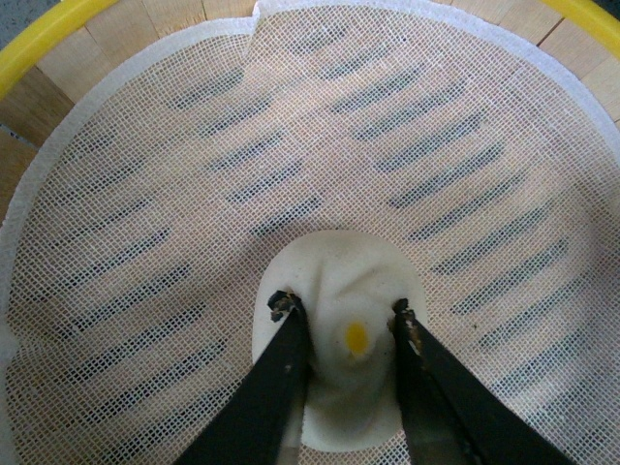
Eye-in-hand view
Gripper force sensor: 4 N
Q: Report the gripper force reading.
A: 4 N
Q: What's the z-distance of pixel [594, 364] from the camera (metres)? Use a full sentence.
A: Pixel [594, 364] has a depth from the camera of 0.12 m.
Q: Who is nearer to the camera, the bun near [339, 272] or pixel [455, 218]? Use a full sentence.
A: Between the bun near [339, 272] and pixel [455, 218], the one closer to the camera is the bun near [339, 272].
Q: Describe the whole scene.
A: A soft-looking white item with a yellow spot sits on a round mesh cloth inside what looks like a steamer basket with slats. Two dark gripper fingers reach in from the bottom edge, one on each side of the item. Part of the basket's wooden wall and yellow rim shows along the top.
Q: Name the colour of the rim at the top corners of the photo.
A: The rim is yellow.
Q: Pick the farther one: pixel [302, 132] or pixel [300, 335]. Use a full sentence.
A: Of pixel [302, 132] and pixel [300, 335], the one farther from the camera is pixel [302, 132].
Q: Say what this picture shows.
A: A white, bun-like item with a yellow spot lies on a mesh cloth in a round basket, between two dark gripper fingers.
